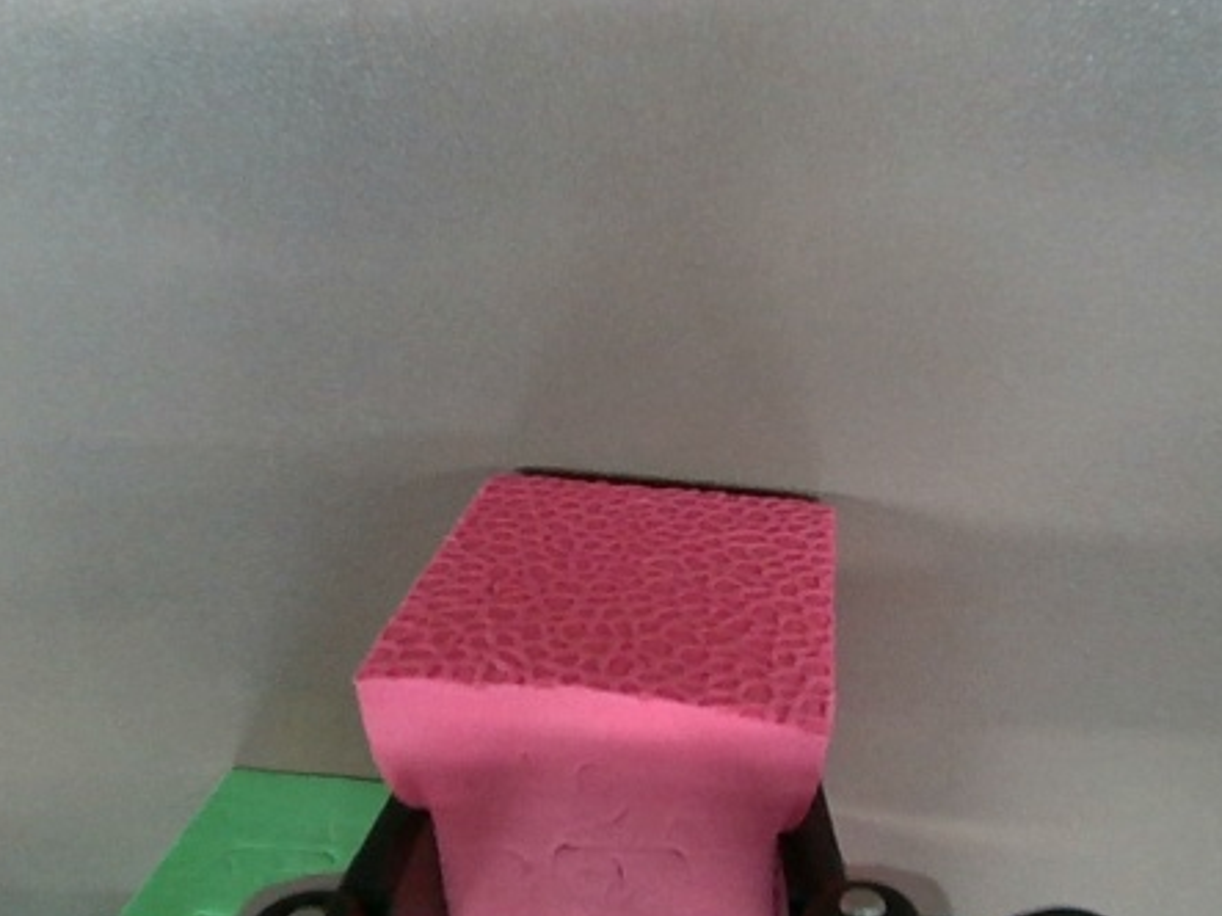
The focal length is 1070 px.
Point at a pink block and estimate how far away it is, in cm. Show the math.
Location: (597, 682)
Endpoints: (372, 747), (811, 791)
Apparent span = √((811 − 372)² + (791 − 747)²) = 441 px
True span ≈ 5.5 cm
Distance = focal length × true span ÷ apparent span = 1070 × 5.5 ÷ 441 = 13.3 cm
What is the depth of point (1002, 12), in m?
0.152
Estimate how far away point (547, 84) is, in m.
0.165
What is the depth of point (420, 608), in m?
0.143
